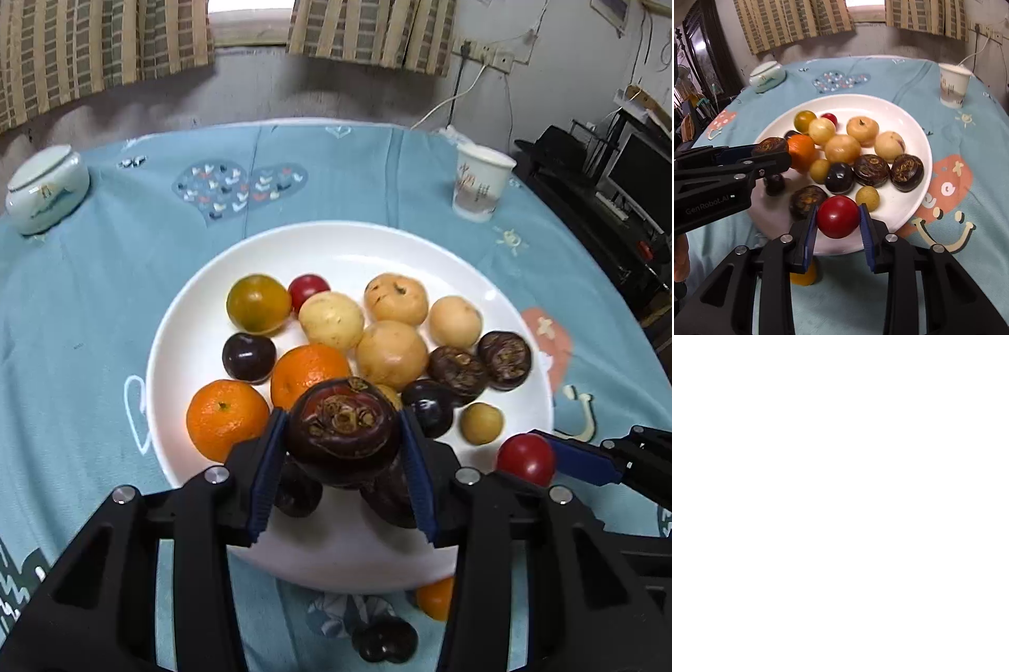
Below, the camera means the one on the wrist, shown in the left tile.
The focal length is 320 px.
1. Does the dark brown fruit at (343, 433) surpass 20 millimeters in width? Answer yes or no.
yes
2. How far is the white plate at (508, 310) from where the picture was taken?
The camera sees the white plate at (508, 310) at a depth of 223 millimeters.
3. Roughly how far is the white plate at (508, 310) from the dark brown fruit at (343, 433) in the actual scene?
The vector from the white plate at (508, 310) to the dark brown fruit at (343, 433) has a length of 182 millimeters.
